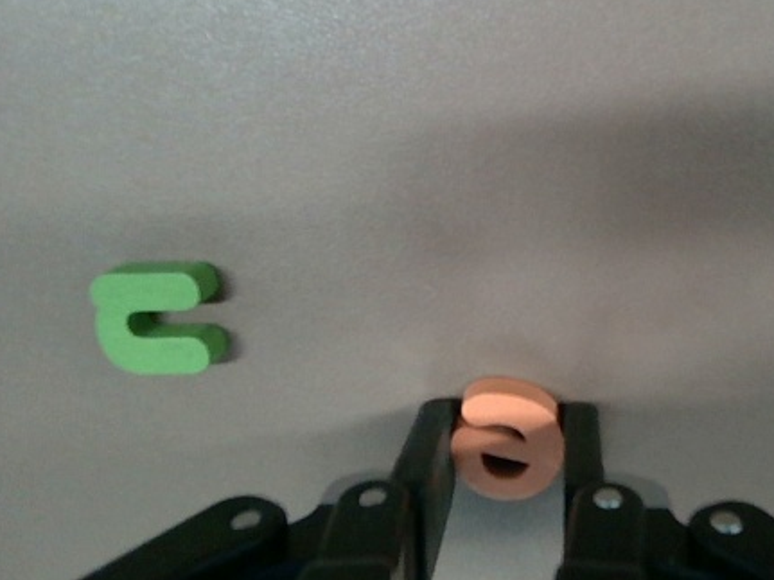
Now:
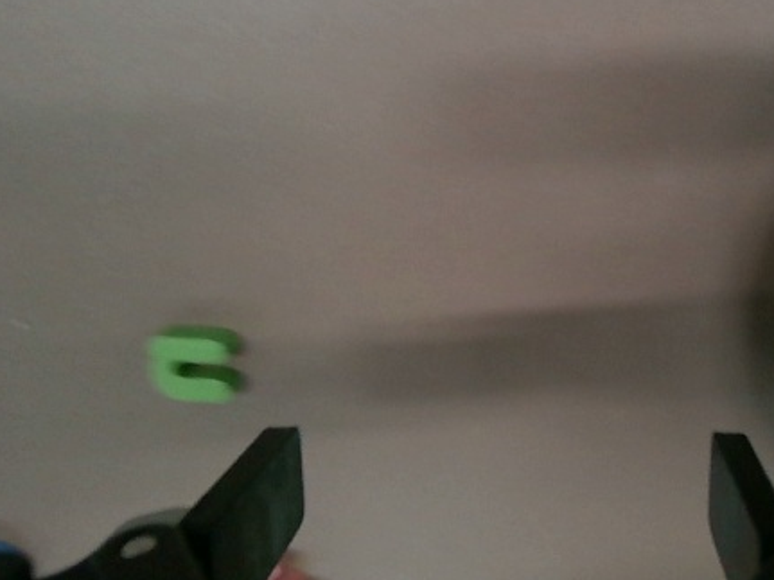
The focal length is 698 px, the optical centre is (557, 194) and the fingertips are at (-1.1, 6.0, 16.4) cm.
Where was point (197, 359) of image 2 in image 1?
[166, 307]
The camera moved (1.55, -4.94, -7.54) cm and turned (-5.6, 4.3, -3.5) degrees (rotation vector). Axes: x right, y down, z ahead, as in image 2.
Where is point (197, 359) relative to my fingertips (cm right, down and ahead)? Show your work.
Same point in image 1: (166, 307)
Lens distortion: small
Corrected for the turn = (166, 307) rotated by (5.6, -4.3, 3.5) degrees = (94, 215)
Disparity in y = 215 - 359 = -144 px
Pixels from centre = 215 - 194 = 21 px
Depth = (focal length × move down - pixels from centre × move ahead) / disparity = (698 × (-4.94) - 21 × (-7.54)) / (-144) = (-3448.12 - (-158.34)) / (-144) = -3289.78 / (-144) = 22.8 cm
Right of the camera = (x - centre x) × depth / focal length = (197 - 557) × 22.8 / 698 = -11.8 cm
Down from the camera = (y - centre y) × depth / focal length = (359 - 194) × 22.8 / 698 = 5.4 cm
From the fingertips = (right, down, depth) - fingertips = (-11.8, 5.4, 22.8) - (-1.1, 6.0, 16.4) = (-10.7, -0.6, 6.4) cm
Between the fingers? no
